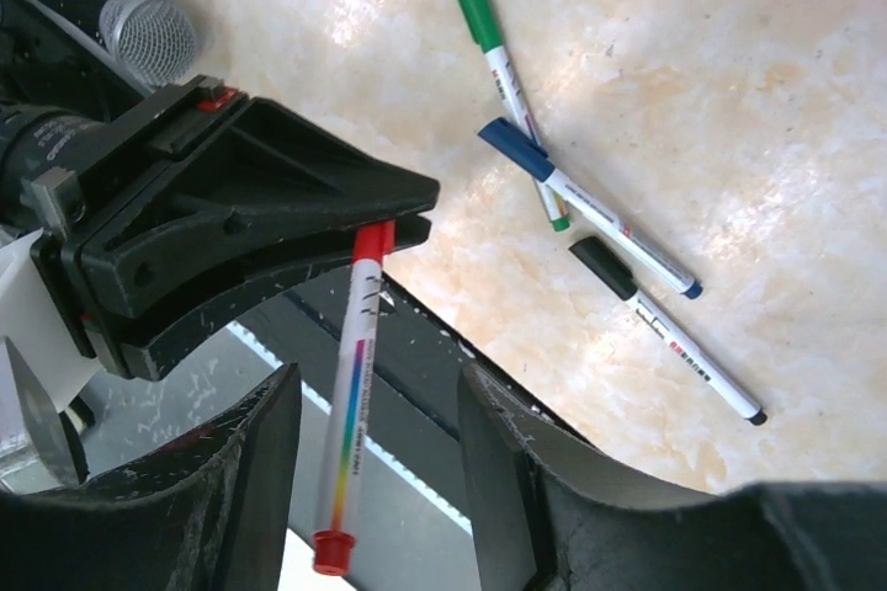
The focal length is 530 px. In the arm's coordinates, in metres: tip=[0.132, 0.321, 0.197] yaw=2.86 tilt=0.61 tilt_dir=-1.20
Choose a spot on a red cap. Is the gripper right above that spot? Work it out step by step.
Red cap: pixel (334, 542)
Where the gripper would land: (510, 222)
Error right in the image ≈ 0.004 m
Error up in the image ≈ -0.025 m
Image right, in the arm's axes = (cos(yaw), sin(yaw)) = (cos(2.86), sin(2.86)) = (-0.961, 0.278)
Image up, in the arm's axes = (-sin(yaw), cos(yaw)) = (-0.278, -0.961)
Move = error right × image right + error up × image up = 0.004 × (-0.961, 0.278) + (-0.025) × (-0.278, -0.961) = (0.003, 0.025) m
New position = tip + move = (0.132, 0.321) + (0.003, 0.025) = (0.135, 0.346) m
Length of the move = √(0.003² + 0.025²) = 0.025 m
Lined up (within 0.02 m)? 0.025 ≥ 0.02, so no
